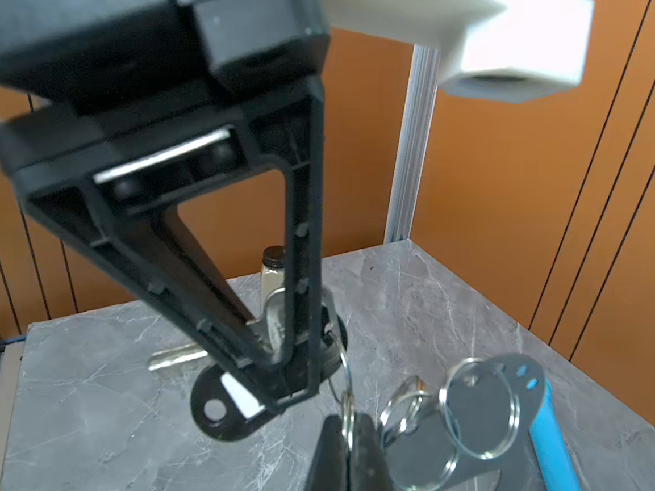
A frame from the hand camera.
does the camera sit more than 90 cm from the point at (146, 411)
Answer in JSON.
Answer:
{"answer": false}
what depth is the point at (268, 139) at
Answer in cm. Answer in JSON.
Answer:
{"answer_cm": 8.4}
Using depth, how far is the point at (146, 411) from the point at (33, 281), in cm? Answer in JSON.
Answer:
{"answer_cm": 27.8}
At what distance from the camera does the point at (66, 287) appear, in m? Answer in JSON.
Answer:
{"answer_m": 0.610}
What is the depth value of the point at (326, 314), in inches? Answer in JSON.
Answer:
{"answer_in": 4.4}
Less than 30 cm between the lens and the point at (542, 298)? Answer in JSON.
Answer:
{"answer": false}
